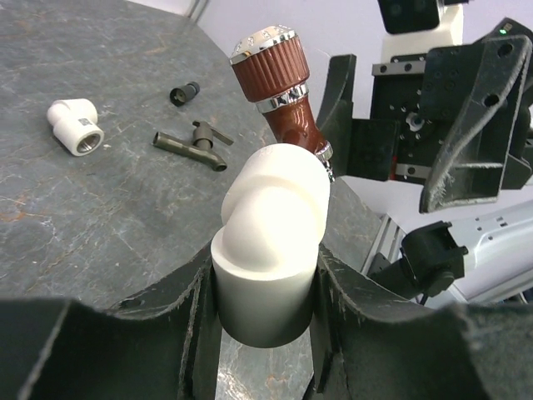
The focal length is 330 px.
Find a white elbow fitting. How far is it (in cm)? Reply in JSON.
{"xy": [271, 237], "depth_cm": 9.5}
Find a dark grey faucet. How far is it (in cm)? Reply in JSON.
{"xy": [191, 146], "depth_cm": 45.0}
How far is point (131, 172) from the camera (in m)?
0.375
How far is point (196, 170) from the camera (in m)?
0.455
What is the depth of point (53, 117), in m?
0.326
